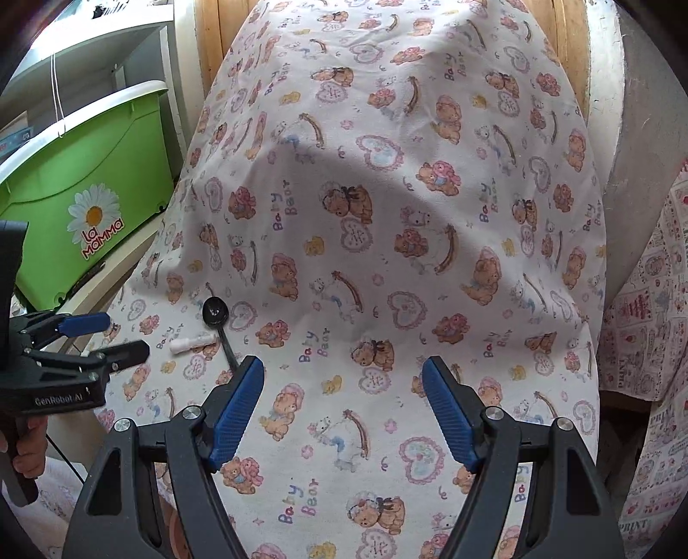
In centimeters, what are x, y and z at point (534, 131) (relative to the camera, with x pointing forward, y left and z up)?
(16.9, -18.3, 15.2)

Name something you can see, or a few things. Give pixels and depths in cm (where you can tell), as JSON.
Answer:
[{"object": "scrap", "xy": [191, 342], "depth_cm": 22.5}, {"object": "wooden door", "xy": [215, 43]}, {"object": "spoon", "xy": [219, 320], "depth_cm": 24.6}]

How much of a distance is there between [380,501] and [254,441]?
100mm

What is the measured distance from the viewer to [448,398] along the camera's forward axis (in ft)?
0.27

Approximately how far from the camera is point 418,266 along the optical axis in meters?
0.19

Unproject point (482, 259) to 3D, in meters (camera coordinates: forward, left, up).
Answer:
(0.163, -0.095, 0.021)

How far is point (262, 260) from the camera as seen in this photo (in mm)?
224

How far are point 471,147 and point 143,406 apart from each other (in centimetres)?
36.4

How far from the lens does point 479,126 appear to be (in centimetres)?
16.7

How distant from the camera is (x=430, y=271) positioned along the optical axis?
0.607ft

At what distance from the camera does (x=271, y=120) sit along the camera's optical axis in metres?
0.17

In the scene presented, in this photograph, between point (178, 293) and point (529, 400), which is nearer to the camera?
point (529, 400)

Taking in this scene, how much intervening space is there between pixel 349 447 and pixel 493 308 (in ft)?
0.49

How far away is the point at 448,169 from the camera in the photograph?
16.2 cm

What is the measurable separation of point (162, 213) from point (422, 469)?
59.0cm

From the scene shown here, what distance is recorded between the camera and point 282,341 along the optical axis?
0.767ft

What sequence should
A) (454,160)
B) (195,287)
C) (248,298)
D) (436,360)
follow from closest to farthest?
(436,360)
(454,160)
(248,298)
(195,287)

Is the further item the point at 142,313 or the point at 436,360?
the point at 142,313
